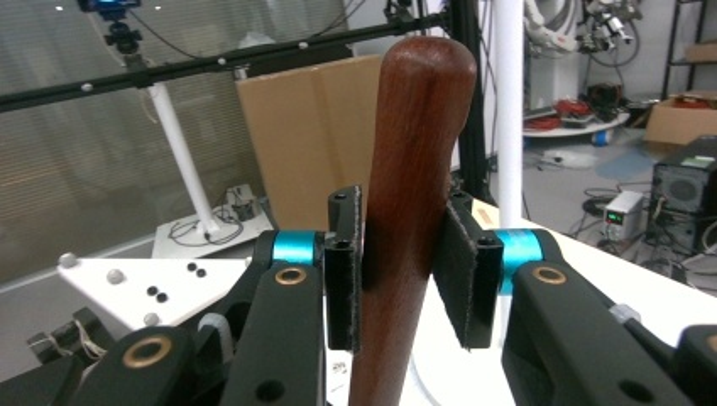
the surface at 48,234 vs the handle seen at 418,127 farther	the surface at 48,234
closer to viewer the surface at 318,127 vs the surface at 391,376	the surface at 391,376
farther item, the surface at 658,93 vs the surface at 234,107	the surface at 658,93
